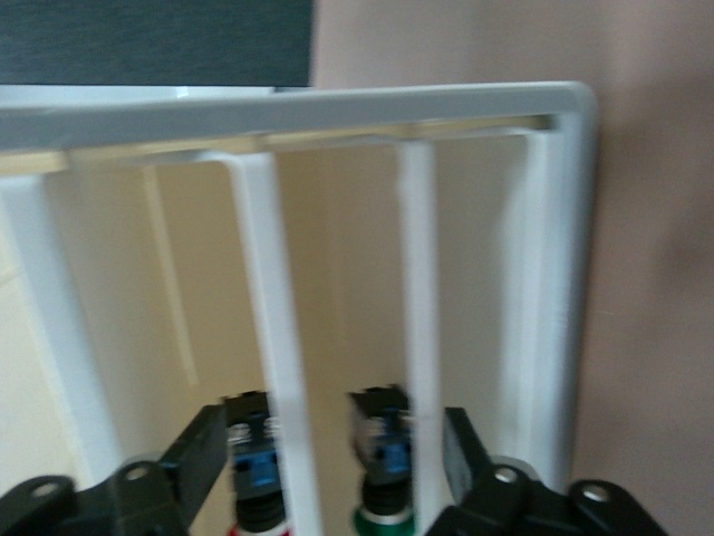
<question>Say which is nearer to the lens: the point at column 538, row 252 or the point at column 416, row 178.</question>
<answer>point at column 416, row 178</answer>
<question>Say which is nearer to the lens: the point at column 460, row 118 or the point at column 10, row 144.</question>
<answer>point at column 10, row 144</answer>
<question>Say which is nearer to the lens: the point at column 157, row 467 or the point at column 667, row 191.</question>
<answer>point at column 157, row 467</answer>
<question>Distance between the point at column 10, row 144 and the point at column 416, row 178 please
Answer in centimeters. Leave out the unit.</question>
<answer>13.4</answer>
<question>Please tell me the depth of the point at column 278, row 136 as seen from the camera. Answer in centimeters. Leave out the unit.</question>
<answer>14.9</answer>
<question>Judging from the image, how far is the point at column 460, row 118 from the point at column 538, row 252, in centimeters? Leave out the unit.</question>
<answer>7.9</answer>
